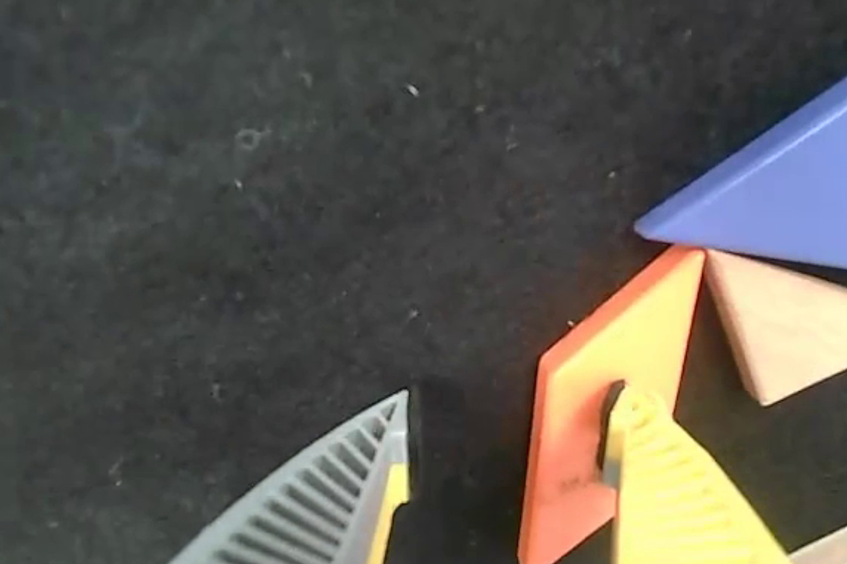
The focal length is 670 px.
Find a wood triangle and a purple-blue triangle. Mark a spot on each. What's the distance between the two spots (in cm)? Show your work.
Wood triangle: pixel (800, 329), depth ≈ 12.0 cm
Purple-blue triangle: pixel (822, 188), depth ≈ 11.1 cm
Offset in the image plane ≈ 2.3 cm
Depth offset = 12.0 − 11.1 = 0.9 cm
Total distance = √(offset in the image plane² + depth offset²) = √(2.3² + 0.9²) = 2.5 cm
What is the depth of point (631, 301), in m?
0.118
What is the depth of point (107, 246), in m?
0.111
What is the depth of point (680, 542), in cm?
8.8
